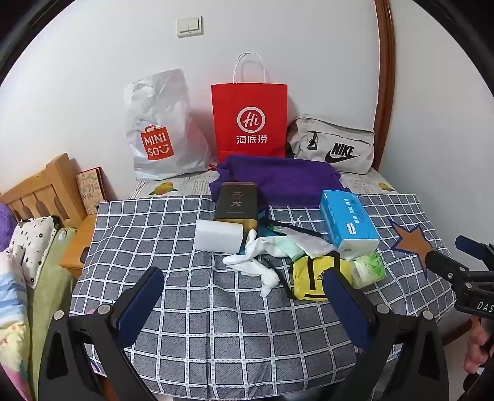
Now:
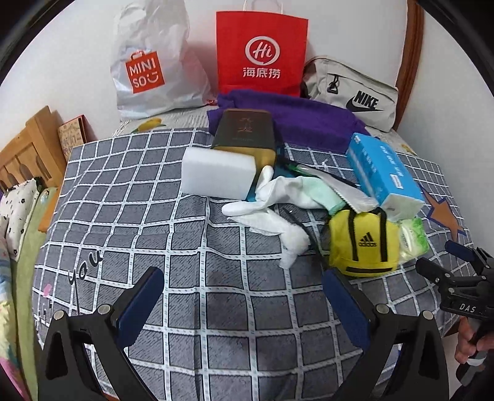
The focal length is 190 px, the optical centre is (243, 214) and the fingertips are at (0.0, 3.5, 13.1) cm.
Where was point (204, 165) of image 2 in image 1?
[209, 233]
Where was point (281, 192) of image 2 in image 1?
[260, 248]
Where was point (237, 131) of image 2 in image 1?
[231, 205]
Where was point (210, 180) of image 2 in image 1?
[214, 241]
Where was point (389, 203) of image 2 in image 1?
[344, 246]
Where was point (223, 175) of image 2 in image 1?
[221, 239]
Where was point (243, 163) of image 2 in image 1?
[234, 229]
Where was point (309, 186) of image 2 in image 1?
[279, 243]
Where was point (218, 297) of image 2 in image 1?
[220, 313]
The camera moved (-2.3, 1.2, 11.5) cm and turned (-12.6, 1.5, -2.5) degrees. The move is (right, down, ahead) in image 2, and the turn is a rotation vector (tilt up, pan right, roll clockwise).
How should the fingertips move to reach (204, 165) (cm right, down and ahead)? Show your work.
Match in image 1: (209, 233)
Lens distortion: too large to triangulate
Depth by eye ≈ 19.5 cm
Right of the camera ≈ -4.2 cm
Down from the camera ≈ -5.2 cm
From the fingertips = (right, down, depth) - fingertips = (-4.2, -5.2, 19.5) - (0.0, 3.5, 13.1) = (-4.2, -8.7, 6.4) cm
Would closing now pinch that exact spot? no
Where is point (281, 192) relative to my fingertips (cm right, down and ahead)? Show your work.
Match in image 1: (260, 248)
Lens distortion: small
Without the rotation = (260, 248) rotated by (12.6, -1.5, 2.5) degrees = (254, 206)
Disparity in x = 254 - 281 = -27 px
Pixels from centre = 254 - 243 = 11 px
Depth = (focal length · move right - pixels from centre · move ahead) / disparity = (190 · (-2.3) - 11 · 11.5) / (-27) = (-437 - 126.5) / (-27) = -563.5 / (-27) = 20.9 cm
Right of the camera = (x - centre x) · depth / focal length = (281 - 243) · 20.9 / 190 = 4.2 cm
Down from the camera = (y - centre y) · depth / focal length = (192 - 214) · 20.9 / 190 = -2.4 cm
From the fingertips = (right, down, depth) - fingertips = (4.2, -2.4, 20.9) - (0.0, 3.5, 13.1) = (4.2, -5.9, 7.8) cm
Would closing now pinch that exact spot? no
